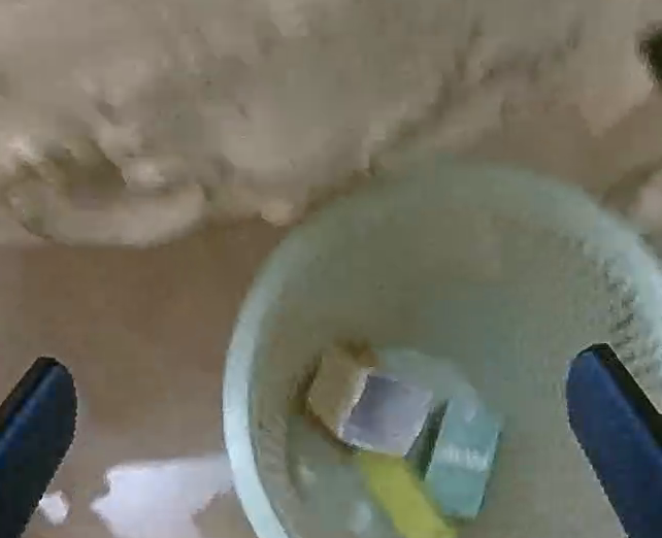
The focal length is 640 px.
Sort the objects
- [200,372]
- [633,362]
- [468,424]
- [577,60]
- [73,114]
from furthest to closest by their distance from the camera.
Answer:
1. [200,372]
2. [468,424]
3. [633,362]
4. [577,60]
5. [73,114]

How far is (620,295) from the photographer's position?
342mm

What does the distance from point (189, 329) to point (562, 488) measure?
323mm

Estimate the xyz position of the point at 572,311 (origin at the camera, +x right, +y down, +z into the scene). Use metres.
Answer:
(0.149, 0.029, 0.373)

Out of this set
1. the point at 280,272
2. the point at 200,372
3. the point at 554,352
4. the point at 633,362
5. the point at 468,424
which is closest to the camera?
the point at 280,272

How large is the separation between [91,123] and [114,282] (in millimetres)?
379

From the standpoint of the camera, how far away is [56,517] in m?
0.456

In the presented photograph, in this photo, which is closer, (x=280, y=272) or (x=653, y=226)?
(x=280, y=272)

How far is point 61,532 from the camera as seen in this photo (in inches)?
17.82

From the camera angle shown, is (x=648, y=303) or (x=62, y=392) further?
(x=648, y=303)

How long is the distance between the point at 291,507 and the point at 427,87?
196 millimetres

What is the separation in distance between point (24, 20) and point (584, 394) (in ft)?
0.464

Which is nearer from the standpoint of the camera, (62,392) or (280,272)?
(62,392)

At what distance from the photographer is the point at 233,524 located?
477mm

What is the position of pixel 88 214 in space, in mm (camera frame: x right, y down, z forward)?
(-90, -19, 223)

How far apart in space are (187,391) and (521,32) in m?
0.401

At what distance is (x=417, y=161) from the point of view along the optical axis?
0.272 metres

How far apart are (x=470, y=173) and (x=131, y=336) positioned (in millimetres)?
327

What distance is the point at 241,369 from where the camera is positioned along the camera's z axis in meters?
0.278

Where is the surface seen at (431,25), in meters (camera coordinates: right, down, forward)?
(0.032, -0.075, 0.185)

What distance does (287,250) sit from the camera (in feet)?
0.994

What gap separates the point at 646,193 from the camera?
53.2 centimetres

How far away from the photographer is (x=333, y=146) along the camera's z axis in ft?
0.754
